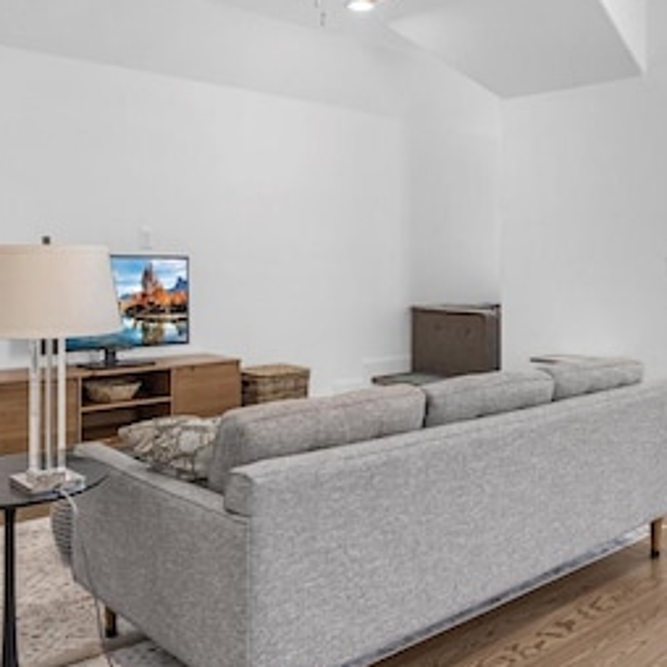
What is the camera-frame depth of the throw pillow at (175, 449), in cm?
240.6
